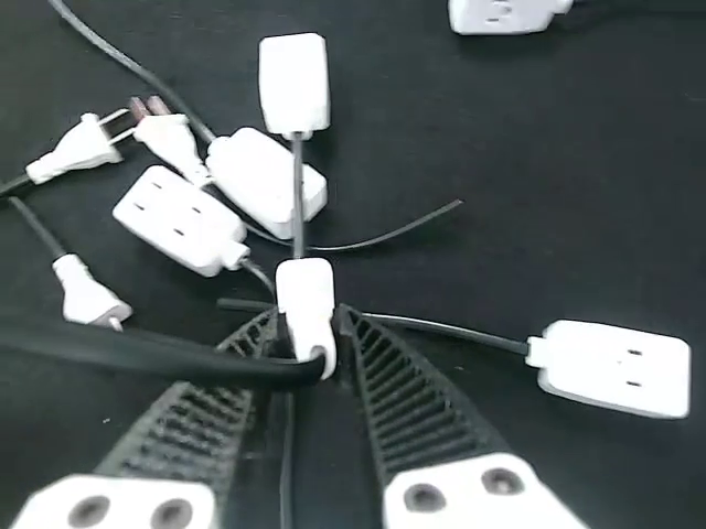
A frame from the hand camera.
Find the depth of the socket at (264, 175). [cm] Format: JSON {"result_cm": 21.4}
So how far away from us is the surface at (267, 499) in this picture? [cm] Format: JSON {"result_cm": 19.2}
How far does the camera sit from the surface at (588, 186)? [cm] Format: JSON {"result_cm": 23.1}
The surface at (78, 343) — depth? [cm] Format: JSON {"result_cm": 7.6}
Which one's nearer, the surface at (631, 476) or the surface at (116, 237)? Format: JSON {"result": "surface at (631, 476)"}
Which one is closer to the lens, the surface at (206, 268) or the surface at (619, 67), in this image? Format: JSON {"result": "surface at (206, 268)"}
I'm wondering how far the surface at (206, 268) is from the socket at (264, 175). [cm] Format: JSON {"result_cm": 4.6}
